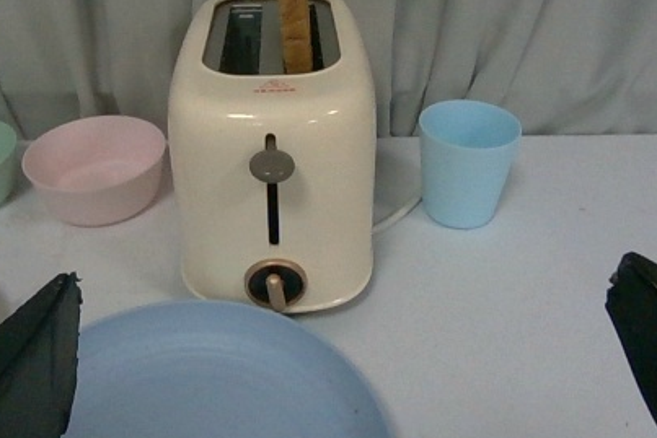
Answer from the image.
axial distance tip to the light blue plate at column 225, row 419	158 mm
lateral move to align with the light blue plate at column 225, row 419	left by 32 mm
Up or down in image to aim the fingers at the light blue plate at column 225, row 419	down
